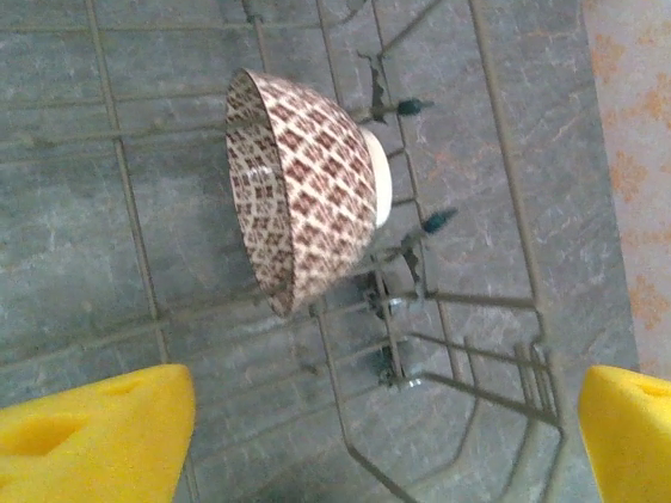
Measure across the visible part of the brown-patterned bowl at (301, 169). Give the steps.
Actual size ≈ 9.4 cm
Edge pixels: (286, 80), (321, 292)
Apparent size = √((321 - 286)² + (292 - 80)²) = 215 px
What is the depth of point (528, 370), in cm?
21.9
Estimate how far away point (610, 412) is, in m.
0.082
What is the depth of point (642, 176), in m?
0.512
